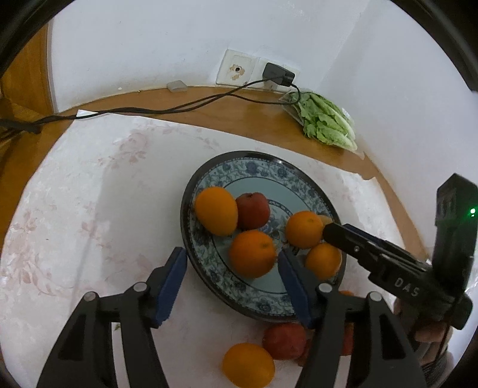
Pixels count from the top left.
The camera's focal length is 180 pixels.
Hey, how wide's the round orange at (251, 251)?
3.3 cm
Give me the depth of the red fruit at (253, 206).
14.5 cm
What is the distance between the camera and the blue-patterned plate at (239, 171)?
19.3 cm
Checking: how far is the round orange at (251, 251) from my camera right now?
12.4 cm
